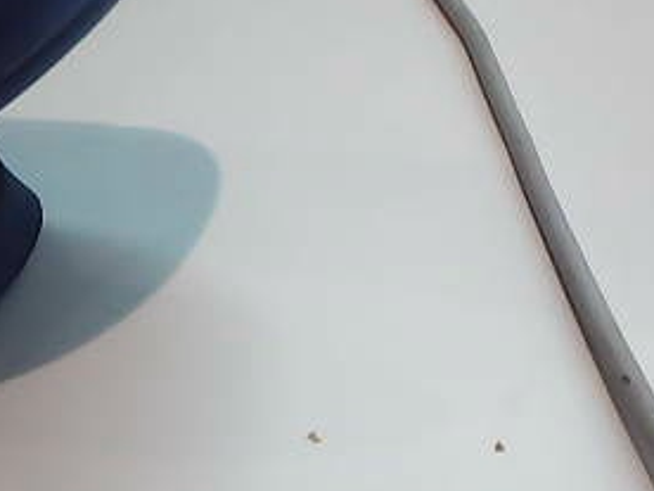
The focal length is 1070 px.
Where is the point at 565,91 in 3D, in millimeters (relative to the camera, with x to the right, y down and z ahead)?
(76, -49, 342)

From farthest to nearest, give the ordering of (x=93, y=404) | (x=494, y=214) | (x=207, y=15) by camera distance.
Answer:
(x=207, y=15) → (x=494, y=214) → (x=93, y=404)

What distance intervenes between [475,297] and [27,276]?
123 mm

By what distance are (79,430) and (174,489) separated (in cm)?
3.0

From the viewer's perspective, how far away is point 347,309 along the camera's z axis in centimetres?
27.8

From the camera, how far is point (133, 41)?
0.388 m

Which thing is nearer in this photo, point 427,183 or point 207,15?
point 427,183

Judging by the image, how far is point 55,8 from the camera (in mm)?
216

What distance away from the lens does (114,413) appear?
0.850 ft

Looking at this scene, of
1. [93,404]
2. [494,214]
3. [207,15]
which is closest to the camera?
[93,404]

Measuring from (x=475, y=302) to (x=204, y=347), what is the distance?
0.070 metres

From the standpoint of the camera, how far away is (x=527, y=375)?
10.11 inches

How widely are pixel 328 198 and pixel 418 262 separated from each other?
0.124 feet

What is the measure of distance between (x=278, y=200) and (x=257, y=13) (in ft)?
0.359

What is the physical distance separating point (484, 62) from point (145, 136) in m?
0.112

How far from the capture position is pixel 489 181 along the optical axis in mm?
312

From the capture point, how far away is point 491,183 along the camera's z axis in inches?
12.26

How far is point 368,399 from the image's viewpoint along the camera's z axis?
10.06 inches

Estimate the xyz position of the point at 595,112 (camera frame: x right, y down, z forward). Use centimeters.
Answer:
(8.3, -4.1, 33.2)

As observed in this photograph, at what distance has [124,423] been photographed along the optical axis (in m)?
0.257

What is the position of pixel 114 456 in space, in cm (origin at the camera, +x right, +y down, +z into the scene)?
(-4.9, 4.9, 25.0)
